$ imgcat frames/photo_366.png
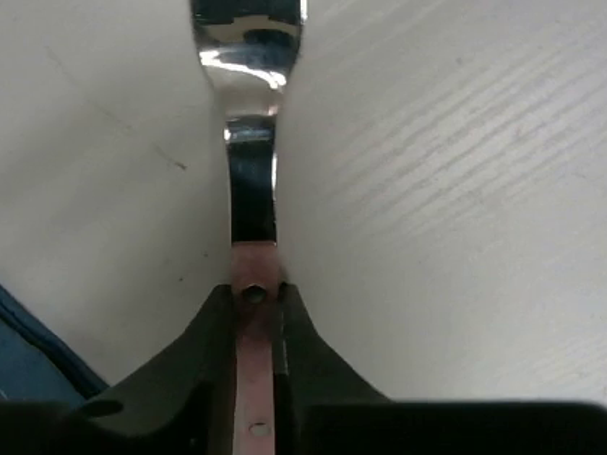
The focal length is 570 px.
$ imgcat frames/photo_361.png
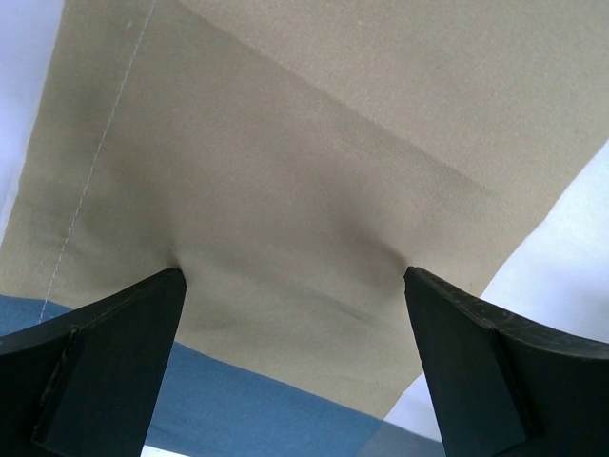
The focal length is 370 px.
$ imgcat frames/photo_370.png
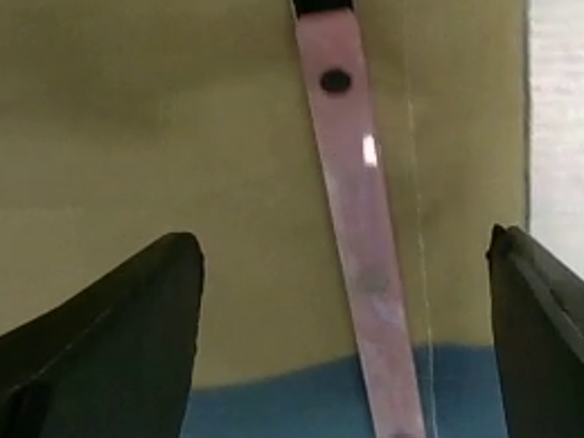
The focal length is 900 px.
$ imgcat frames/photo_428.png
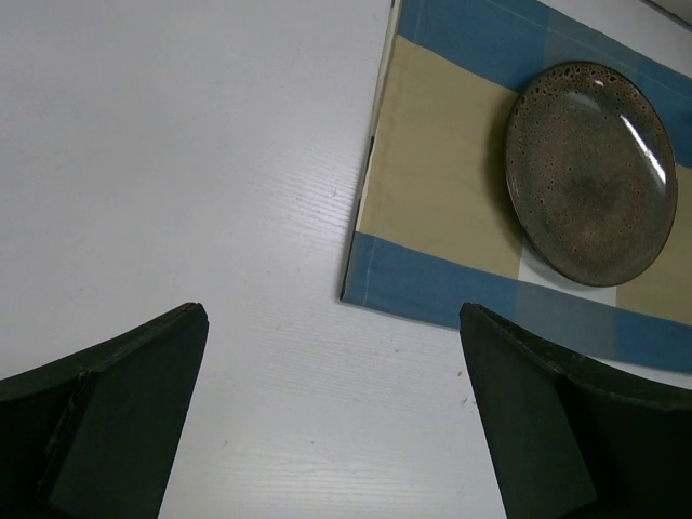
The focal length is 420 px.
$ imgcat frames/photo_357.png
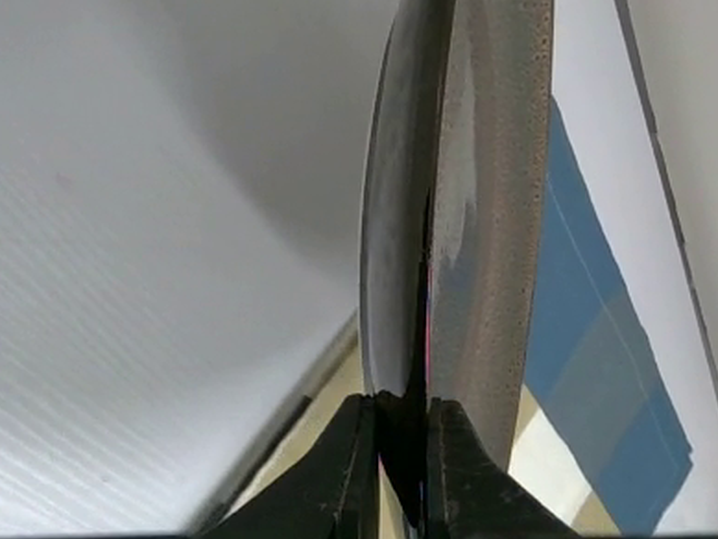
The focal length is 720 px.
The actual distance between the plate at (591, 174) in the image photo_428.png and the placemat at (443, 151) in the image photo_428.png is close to 18.4cm.
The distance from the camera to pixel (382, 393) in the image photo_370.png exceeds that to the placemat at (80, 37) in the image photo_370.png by 4.6cm.
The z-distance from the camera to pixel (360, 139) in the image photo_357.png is 32.2cm.
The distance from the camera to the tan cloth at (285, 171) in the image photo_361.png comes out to 12.9cm.
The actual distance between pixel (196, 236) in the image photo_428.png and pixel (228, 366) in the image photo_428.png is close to 10.6cm.
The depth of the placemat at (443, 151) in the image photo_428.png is 40.6cm.
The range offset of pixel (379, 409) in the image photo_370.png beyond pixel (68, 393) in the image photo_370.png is 12.3cm.
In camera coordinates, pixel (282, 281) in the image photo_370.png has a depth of 19.5cm.
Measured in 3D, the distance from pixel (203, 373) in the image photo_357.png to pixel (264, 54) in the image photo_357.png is 12.7cm.
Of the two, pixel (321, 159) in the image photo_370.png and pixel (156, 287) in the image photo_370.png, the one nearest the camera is pixel (156, 287) in the image photo_370.png.
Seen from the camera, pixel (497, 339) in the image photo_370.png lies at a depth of 14.1cm.
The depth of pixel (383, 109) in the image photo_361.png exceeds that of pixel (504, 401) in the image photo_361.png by 4.9cm.
